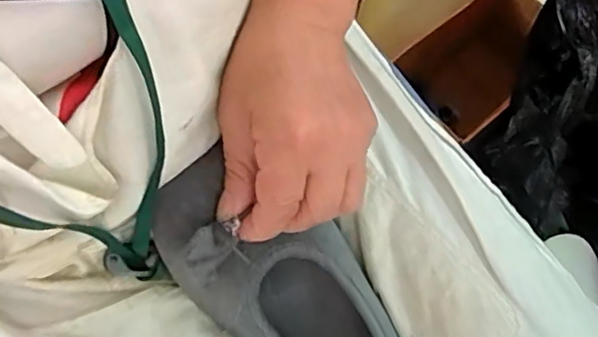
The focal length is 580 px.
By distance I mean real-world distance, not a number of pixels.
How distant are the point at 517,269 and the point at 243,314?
0.17 meters

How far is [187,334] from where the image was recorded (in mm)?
360

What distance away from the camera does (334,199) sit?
304 millimetres

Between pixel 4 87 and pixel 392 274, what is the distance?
0.24 m

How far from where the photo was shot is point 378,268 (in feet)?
1.20

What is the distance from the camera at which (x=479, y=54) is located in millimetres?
877

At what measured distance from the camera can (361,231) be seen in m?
0.37

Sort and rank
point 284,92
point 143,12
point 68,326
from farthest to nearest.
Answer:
point 68,326, point 284,92, point 143,12

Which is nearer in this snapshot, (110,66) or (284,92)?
(110,66)

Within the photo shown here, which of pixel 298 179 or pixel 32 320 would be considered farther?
pixel 32 320

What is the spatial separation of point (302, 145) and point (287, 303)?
137 mm

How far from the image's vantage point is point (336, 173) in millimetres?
299

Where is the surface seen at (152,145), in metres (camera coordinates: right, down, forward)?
(-0.067, -0.011, 0.282)

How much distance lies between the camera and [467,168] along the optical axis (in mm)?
388

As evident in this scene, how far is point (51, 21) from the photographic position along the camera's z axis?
0.732ft

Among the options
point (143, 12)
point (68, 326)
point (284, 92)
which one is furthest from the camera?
point (68, 326)

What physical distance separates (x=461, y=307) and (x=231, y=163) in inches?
6.42

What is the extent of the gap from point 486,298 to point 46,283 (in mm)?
264

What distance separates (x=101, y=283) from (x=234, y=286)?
0.279ft

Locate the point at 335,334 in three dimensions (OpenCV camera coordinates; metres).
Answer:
(0.026, 0.111, 0.381)

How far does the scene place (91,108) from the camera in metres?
0.25

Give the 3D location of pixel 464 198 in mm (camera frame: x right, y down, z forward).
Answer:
(108, 20, 361)
